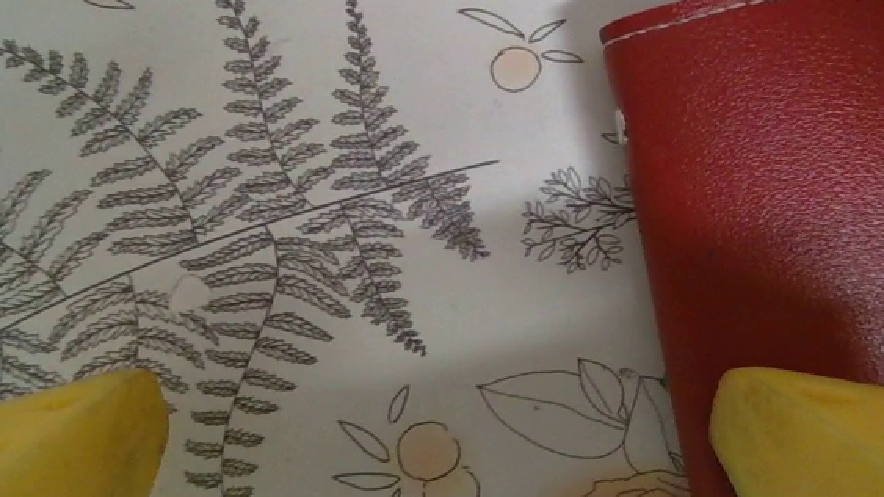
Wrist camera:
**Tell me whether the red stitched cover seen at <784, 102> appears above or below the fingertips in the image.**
above

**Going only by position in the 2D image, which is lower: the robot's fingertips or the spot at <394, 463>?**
the spot at <394, 463>

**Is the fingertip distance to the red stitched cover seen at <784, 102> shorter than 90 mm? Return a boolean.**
true

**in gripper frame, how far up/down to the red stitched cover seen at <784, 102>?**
41 mm up

